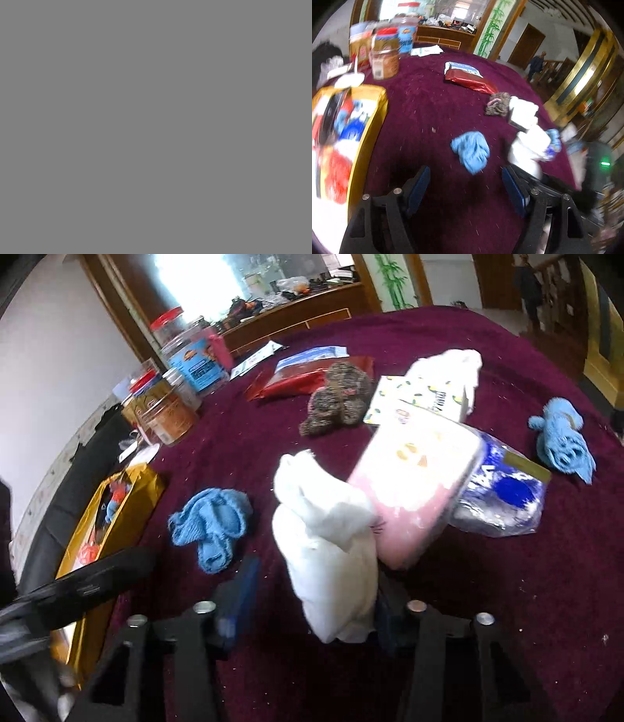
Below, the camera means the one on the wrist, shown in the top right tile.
Out of the yellow-rimmed tray seen at 382,109 and the white cloth seen at 526,152, which one is the farther away?

white cloth

will need to grip the crumpled blue cloth seen at 471,150, how wide is it
(Unit: cm) Leave out the unit.

5

